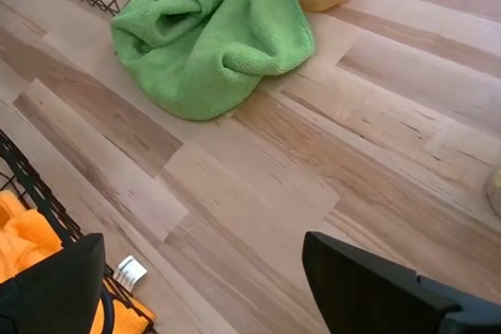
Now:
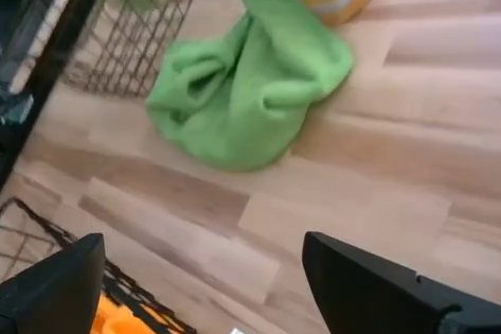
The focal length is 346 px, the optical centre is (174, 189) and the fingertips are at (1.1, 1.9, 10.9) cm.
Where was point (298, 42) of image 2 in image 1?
[273, 14]
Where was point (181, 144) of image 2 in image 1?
[134, 74]
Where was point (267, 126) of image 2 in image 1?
[219, 83]
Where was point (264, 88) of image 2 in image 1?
[228, 46]
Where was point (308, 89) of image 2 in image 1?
[266, 62]
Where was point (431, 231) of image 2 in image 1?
[316, 216]
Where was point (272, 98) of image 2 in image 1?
[233, 58]
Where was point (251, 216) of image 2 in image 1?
[178, 162]
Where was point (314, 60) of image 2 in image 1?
[280, 37]
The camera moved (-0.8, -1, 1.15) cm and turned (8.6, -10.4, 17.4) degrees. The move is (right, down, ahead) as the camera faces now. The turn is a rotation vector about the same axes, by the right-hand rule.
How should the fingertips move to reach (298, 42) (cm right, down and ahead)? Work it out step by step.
Match in image 1: (273, 14)
Lens distortion: small, but the shift is too small to rely on once the turn is undone
Estimated depth ≈ 28.9 cm
Right of the camera = (x - centre x) * depth / focal length = (298 - 174) * 28.9 / 346 = 10.4 cm
Down from the camera = (y - centre y) * depth / focal length = (42 - 189) * 28.9 / 346 = -12.3 cm
From the fingertips = (right, down, depth) - fingertips = (10.4, -12.3, 28.9) - (1.1, 1.9, 10.9) = (9.3, -14.2, 18.0) cm
Between the fingers? no
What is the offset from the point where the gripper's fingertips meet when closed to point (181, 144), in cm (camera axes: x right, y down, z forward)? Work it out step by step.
Match in image 1: (134, 74)
Lens distortion: small
Without the rotation = (134, 74) rotated by (-8.6, 10.4, -17.4) degrees = (173, 137)
Disparity in x = 173 - 181 = -8 px, too small to triangulate
Estimated depth ≈ 35.3 cm
Right of the camera = (x - centre x) * depth / focal length = (181 - 174) * 35.3 / 346 = 0.7 cm
Down from the camera = (y - centre y) * depth / focal length = (144 - 189) * 35.3 / 346 = -4.6 cm
From the fingertips = (right, down, depth) - fingertips = (0.7, -4.6, 35.3) - (1.1, 1.9, 10.9) = (-0.4, -6.5, 24.4) cm
Between the fingers? no
